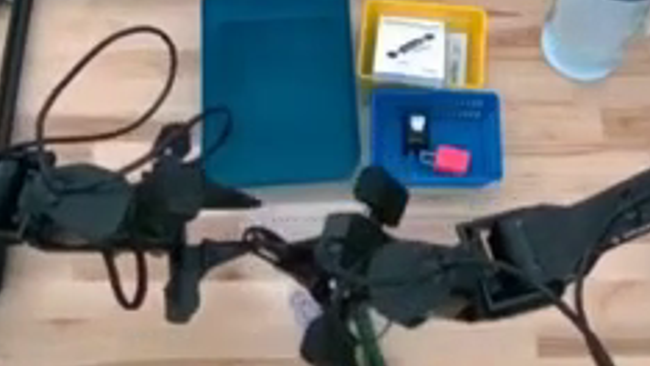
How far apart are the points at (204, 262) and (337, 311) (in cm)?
12.9
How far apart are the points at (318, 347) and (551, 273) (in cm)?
20.4
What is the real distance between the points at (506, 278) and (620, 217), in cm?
10.4
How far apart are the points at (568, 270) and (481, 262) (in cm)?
6.7
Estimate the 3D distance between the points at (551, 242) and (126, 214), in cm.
36.9
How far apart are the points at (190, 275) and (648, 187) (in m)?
0.39
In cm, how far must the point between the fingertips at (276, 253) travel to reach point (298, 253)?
2.2
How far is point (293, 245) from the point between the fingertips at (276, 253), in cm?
2.3
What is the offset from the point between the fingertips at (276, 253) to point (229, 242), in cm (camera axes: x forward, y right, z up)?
-1.7, -4.3, 1.3
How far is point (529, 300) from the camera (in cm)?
70.0
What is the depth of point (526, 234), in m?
0.71
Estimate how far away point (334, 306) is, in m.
0.78
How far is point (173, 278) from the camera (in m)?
0.78
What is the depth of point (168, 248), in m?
0.82
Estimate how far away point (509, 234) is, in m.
0.72
